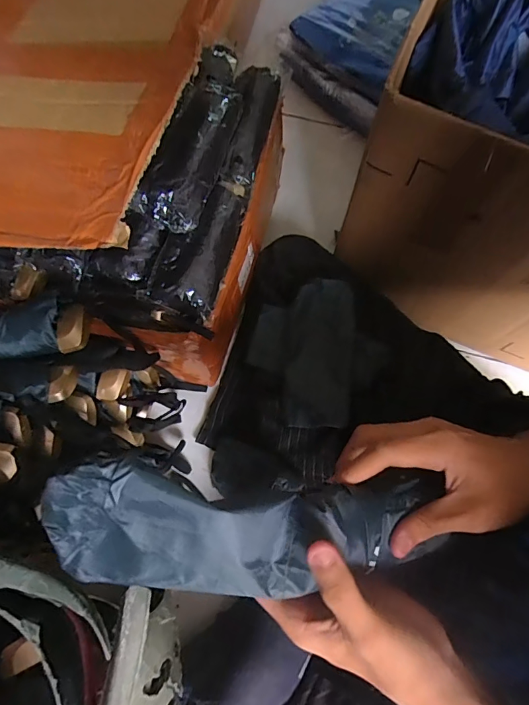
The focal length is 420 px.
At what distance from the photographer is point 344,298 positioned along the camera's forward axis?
49.2cm

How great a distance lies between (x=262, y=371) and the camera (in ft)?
1.655

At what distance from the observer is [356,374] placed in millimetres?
479

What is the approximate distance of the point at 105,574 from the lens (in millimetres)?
227

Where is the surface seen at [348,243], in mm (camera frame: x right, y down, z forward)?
(109, -141, 539)

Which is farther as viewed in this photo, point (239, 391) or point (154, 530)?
point (239, 391)

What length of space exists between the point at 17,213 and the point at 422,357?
431 mm

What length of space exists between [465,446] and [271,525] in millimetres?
132

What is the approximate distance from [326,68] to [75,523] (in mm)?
826

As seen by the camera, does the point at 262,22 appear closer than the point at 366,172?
No

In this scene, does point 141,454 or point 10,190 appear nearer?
point 10,190

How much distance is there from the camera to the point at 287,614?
0.254 m

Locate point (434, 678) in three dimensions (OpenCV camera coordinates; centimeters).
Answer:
(9.3, 17.9, 23.0)

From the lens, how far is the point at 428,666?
23.0 centimetres

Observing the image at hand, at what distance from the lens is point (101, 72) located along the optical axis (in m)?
0.379

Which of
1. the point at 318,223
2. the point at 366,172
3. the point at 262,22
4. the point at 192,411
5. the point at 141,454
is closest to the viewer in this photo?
the point at 366,172

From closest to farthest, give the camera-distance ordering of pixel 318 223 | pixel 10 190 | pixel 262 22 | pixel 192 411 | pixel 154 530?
pixel 154 530
pixel 10 190
pixel 192 411
pixel 318 223
pixel 262 22

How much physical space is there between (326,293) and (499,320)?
24.2cm

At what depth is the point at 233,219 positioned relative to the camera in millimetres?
475

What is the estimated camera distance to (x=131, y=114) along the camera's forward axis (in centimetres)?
34.6

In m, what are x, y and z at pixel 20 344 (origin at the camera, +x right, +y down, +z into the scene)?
(-0.241, -0.007, 0.411)

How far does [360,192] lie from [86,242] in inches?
11.96

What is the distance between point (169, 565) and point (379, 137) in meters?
0.397
